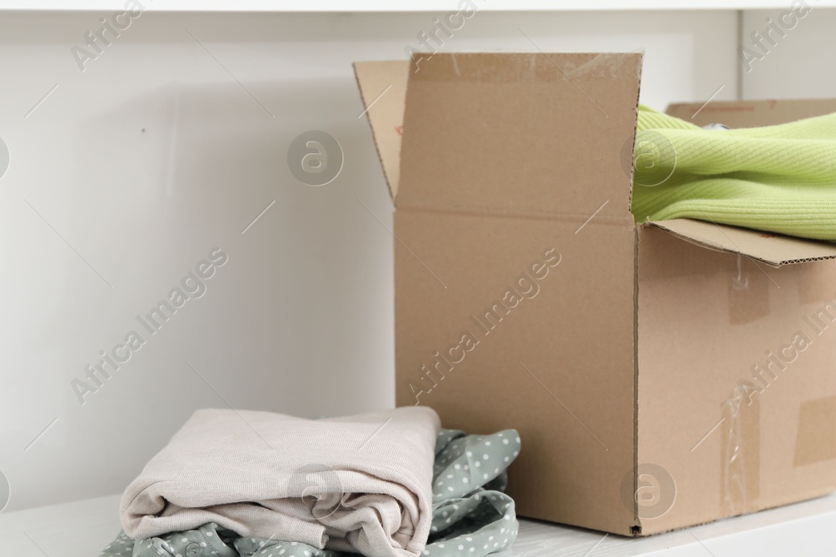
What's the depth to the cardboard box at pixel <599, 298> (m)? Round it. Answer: It's roughly 1.82m from the lens.
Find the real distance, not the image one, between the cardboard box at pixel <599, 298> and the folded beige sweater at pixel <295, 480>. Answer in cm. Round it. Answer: Roughly 32cm in a straight line.
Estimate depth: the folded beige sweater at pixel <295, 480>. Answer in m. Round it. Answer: 1.70m, roughly.
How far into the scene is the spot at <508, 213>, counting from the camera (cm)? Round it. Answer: Its depth is about 189cm.
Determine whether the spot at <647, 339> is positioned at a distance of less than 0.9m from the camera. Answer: no
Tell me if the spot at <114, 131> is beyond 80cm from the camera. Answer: yes
